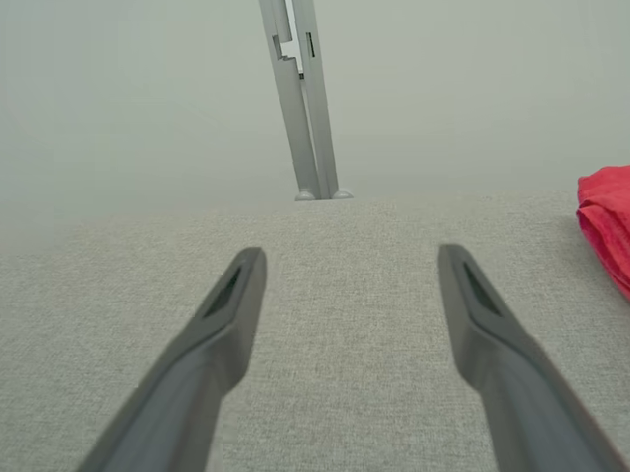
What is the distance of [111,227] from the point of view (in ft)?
1.566

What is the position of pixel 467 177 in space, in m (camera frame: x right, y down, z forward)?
(0.256, -0.098, 0.715)

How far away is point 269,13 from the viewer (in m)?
0.645

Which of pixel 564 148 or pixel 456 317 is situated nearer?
pixel 456 317

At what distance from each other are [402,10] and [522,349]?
63.3 cm

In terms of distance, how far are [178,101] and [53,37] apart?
0.229 meters

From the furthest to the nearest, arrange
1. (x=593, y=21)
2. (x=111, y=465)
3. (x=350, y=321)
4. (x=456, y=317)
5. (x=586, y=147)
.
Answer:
(x=586, y=147), (x=593, y=21), (x=350, y=321), (x=456, y=317), (x=111, y=465)

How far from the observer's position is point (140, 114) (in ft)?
2.525

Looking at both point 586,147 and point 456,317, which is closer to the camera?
point 456,317

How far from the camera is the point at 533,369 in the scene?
0.232ft

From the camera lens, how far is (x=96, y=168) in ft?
2.782

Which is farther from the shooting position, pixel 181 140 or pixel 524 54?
pixel 181 140

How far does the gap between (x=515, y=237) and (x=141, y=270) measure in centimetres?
31.0

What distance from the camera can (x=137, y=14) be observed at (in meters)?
0.679

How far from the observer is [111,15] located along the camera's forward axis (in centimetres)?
68.6

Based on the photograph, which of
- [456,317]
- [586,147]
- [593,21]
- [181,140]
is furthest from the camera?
[181,140]

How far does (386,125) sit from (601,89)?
0.319 meters

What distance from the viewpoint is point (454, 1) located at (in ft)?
1.909

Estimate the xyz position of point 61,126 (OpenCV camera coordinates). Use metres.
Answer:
(-0.470, -0.204, 0.812)

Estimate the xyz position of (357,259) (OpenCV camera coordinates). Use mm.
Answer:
(34, 18, 340)

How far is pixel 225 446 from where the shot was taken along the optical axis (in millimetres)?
223

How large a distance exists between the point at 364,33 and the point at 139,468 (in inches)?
26.02

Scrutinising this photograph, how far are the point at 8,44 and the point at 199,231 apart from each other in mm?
612
